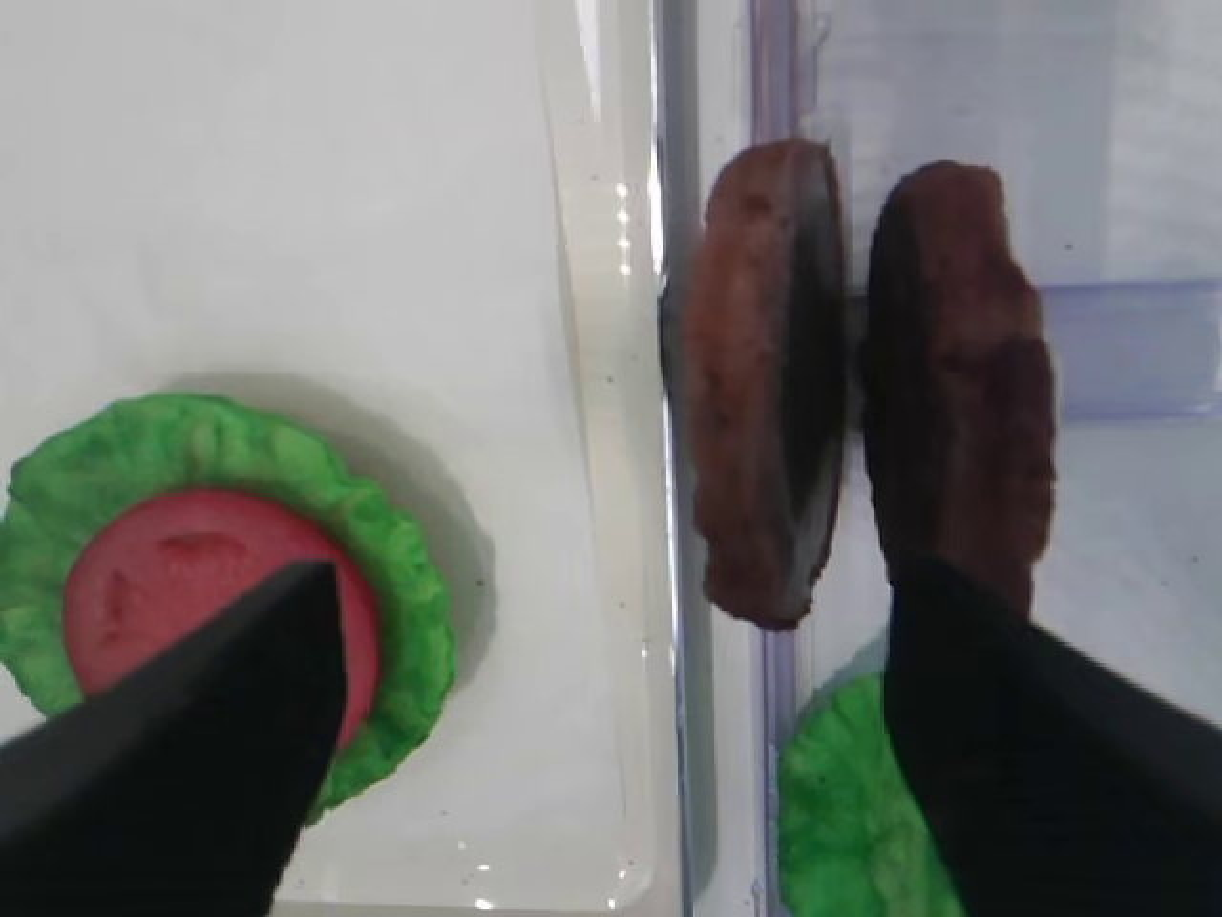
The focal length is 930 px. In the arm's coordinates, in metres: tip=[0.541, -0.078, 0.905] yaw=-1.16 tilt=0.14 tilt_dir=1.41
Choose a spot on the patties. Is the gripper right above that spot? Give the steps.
Patties: at (764, 404)
Going straight down, the gripper lands at: (665, 389)
Error right in the image ≈ 0.020 m
Error up in the image ≈ 0.021 m
Image right, in the arm's axes = (cos(yaw), sin(yaw)) = (cos(-1.16), sin(-1.16)) = (0.399, -0.917)
Image up, in the arm's axes = (-sin(yaw), cos(yaw)) = (0.917, 0.399)
Move = error right * image right + error up * image up = 0.020 * (0.399, -0.917) + 0.021 * (0.917, 0.399) = (0.027, -0.010) m
New position = tip + move = (0.541, -0.078) + (0.027, -0.010) = (0.568, -0.088) m
Length of the move = sqrt(0.027^2 + (-0.010)^2) = 0.029 m
Lined up (within 0.02 m)? 0.029 >= 0.02, so no
